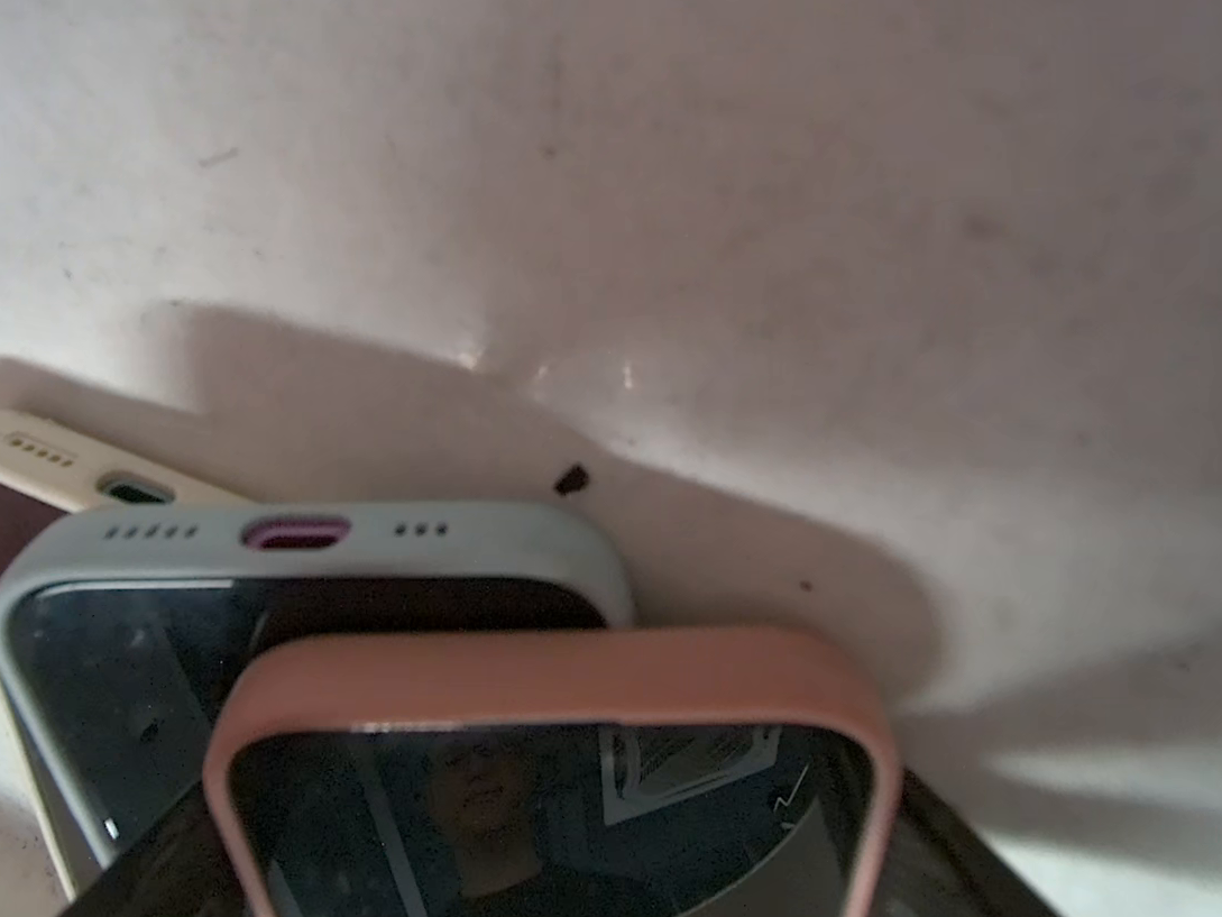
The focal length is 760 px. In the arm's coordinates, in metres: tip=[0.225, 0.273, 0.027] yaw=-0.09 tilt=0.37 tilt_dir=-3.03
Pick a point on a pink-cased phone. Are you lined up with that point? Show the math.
Pink-cased phone: at (548, 897)
Spot straight below the gripper: (545, 819)
Error right in the picture: about 0.003 m
Error up in the picture: about -0.001 m
Picture right, in the arm's axes = (cos(yaw), sin(yaw)) = (cos(-0.09), sin(-0.09)) = (0.996, -0.090)
Picture up, in the arm's axes = (-sin(yaw), cos(yaw)) = (0.090, 0.996)
Move = error right * picture right + error up * picture up = 0.003 * (0.996, -0.090) + (-0.001) * (0.090, 0.996) = (0.003, -0.001) m
Target = tip + move = (0.225, 0.273) + (0.003, -0.001) = (0.228, 0.272) m
Length of the move = sqrt(0.003^2 + (-0.001)^2) = 0.003 m
Lined up (within 0.02 m)? 0.003 < 0.02, so yes
